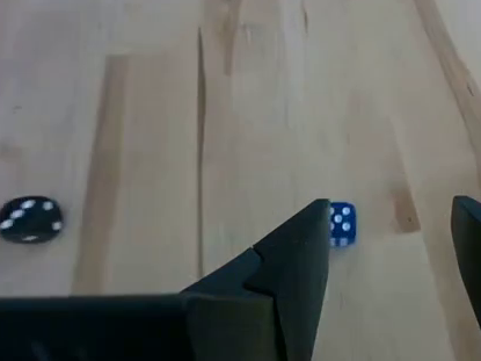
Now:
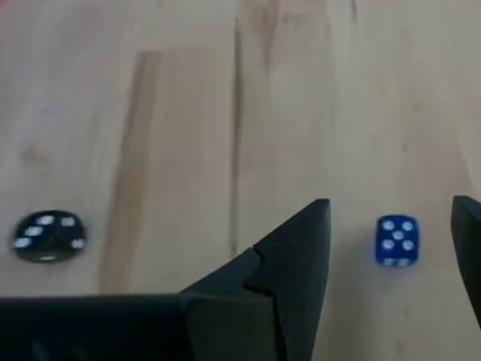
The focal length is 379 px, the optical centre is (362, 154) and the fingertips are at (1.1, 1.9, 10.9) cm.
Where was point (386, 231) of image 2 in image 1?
[330, 216]
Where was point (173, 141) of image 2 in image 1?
[142, 137]
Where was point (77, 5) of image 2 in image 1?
[44, 9]
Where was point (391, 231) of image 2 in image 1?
[333, 215]
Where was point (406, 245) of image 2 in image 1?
[344, 227]
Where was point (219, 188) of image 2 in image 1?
[186, 180]
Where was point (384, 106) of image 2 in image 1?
[331, 106]
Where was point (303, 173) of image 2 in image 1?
[259, 166]
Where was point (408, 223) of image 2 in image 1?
[346, 208]
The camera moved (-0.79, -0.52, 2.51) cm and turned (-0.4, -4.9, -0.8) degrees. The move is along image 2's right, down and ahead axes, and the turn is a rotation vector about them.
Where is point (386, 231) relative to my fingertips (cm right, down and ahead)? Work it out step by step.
Same point in image 1: (330, 216)
Lens distortion: small
Corrected for the turn = (330, 216) rotated by (0.4, 4.9, 0.8) degrees = (362, 213)
Parallax in x = 362 - 386 = -24 px
Pixels from centre = 362 - 362 = 0 px
Depth = (focal length * move right - pixels from centre * move ahead) / parallax = (379 * (-0.79) - 0 * 2.51) / (-24) = (-299.41 - 0) / (-24) = -299.41 / (-24) = 12.5 cm
Right of the camera = (x - centre x) * depth / focal length = (386 - 362) * 12.5 / 379 = 0.8 cm
Down from the camera = (y - centre y) * depth / focal length = (231 - 154) * 12.5 / 379 = 2.5 cm
From the fingertips = (right, down, depth) - fingertips = (0.8, 2.5, 12.5) - (1.1, 1.9, 10.9) = (-0.3, 0.6, 1.6) cm
Is that point where the fingertips would close? maybe
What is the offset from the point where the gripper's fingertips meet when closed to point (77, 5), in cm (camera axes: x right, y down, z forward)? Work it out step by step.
Same point in image 1: (44, 9)
Lens distortion: small
Corrected for the turn = (44, 9) rotated by (0.4, 4.9, 0.8) degrees = (97, 11)
Parallax in x = 97 - 77 = 20 px
Pixels from centre = 97 - 362 = -265 px
Depth = (focal length * move right - pixels from centre * move ahead) / parallax = (379 * (-0.79) - (-265) * 2.51) / 20 = (-299.41 - (-665.15)) / 20 = 365.74 / 20 = 18.3 cm
Right of the camera: about -14.0 cm
Down from the camera: about -7.3 cm
From the fingertips = (right, down, depth) - fingertips = (-14.0, -7.3, 18.3) - (1.1, 1.9, 10.9) = (-15.1, -9.2, 7.4) cm
Is that point where the fingertips would close? no
